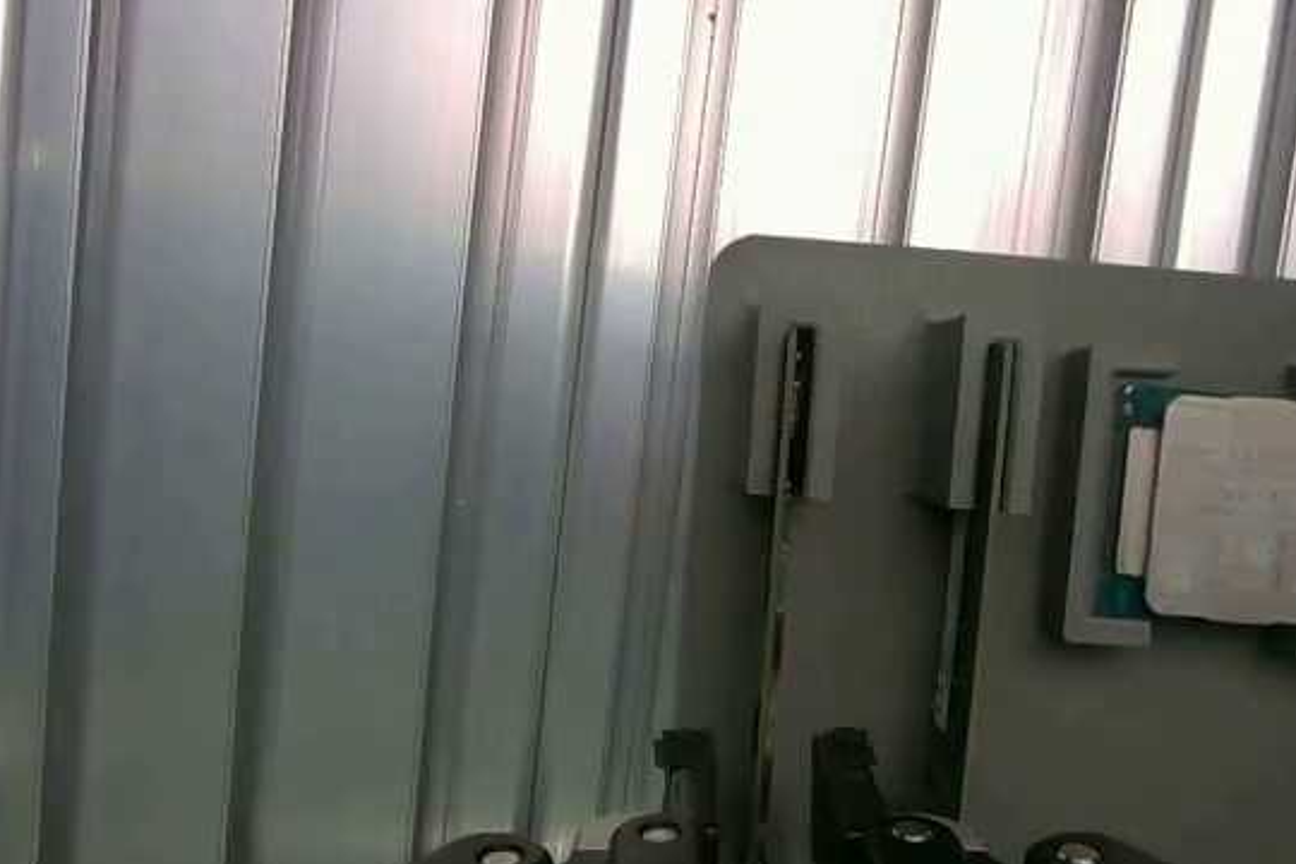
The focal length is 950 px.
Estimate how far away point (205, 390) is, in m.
0.193
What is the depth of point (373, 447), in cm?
19.5
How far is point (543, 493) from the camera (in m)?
0.196
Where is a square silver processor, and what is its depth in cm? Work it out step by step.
Position in the image: (1251, 548)
Endpoints: (1244, 622), (1270, 398)
Apparent size = √((1270 - 1244)² + (622 - 398)²) = 226 px
Actual size ≈ 4.3 cm
Distance from the camera = focal length · actual size / apparent size = 950 · 4.3 / 226 = 18.1 cm
